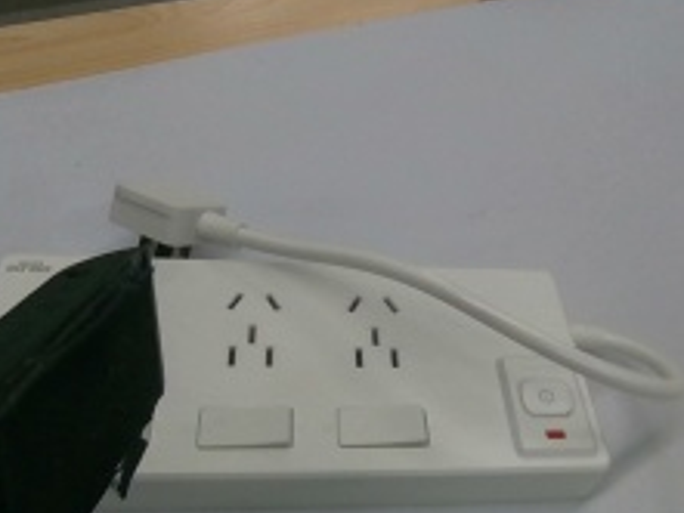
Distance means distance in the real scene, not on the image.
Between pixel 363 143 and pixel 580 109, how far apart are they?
0.142m

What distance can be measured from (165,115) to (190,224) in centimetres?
11.6

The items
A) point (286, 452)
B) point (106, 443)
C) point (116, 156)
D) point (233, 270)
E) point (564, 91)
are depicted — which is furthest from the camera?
point (564, 91)

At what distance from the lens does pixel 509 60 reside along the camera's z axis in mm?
423

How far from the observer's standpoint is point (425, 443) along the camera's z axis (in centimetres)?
21.8

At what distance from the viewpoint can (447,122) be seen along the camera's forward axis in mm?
374

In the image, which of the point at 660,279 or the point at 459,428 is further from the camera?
the point at 660,279

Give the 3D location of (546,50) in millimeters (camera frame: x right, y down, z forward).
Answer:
(136, -137, 436)

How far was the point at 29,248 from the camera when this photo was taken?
11.39 inches

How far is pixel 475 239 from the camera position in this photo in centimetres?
31.7

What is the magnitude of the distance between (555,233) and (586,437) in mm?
125

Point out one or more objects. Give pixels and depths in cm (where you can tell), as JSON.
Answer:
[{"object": "flat white plug", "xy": [162, 205], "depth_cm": 25.6}, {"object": "short white cord", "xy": [422, 288]}, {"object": "power strip", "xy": [345, 381], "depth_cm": 23.2}]

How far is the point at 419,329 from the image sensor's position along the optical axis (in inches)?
9.81

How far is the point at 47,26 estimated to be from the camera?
43.4 centimetres

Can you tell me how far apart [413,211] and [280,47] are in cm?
15.0

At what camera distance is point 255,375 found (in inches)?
9.08

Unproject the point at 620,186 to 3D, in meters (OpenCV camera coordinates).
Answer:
(0.150, -0.037, 0.352)

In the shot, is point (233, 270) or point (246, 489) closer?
point (246, 489)
